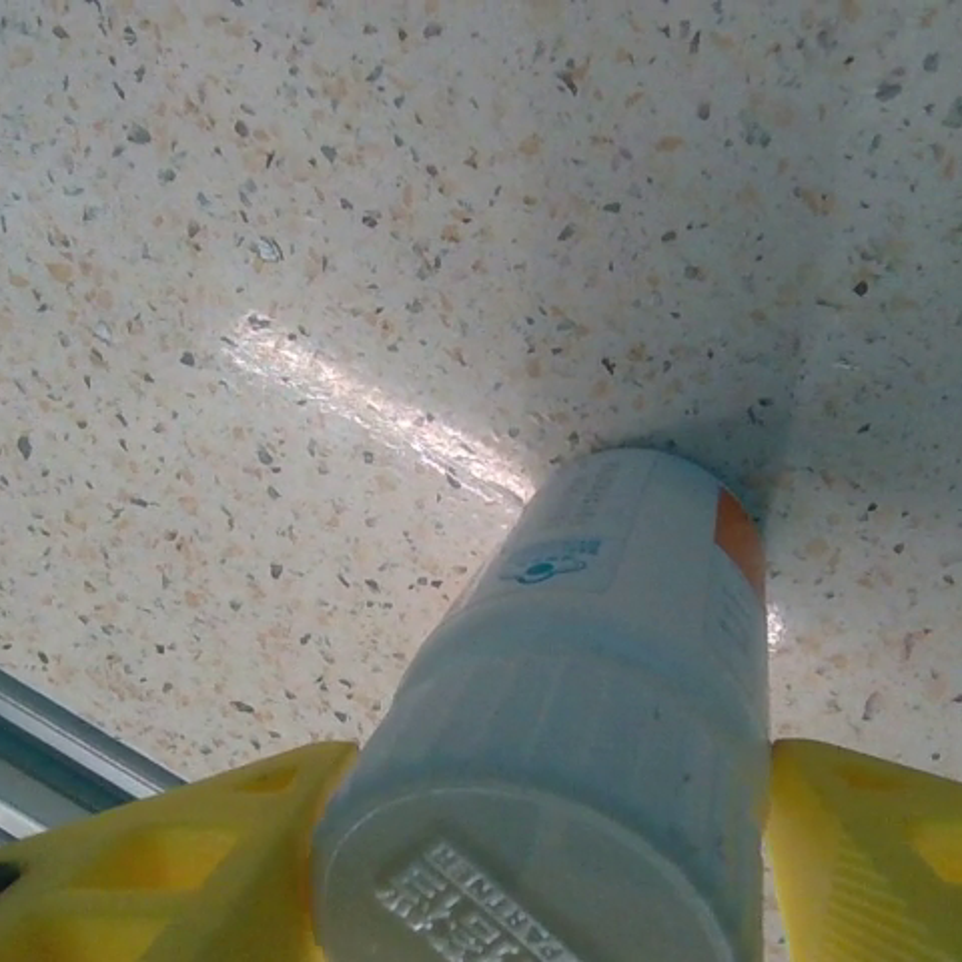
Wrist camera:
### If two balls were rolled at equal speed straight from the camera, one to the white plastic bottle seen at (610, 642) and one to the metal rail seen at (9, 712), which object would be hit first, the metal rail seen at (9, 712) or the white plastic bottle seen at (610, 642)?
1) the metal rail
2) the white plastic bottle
2

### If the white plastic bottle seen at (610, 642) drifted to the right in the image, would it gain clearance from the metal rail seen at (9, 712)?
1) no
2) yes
2

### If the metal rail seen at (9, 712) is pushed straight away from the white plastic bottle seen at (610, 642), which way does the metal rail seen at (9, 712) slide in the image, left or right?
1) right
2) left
2

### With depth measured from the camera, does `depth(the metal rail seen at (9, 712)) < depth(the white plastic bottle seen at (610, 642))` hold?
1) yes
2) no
2

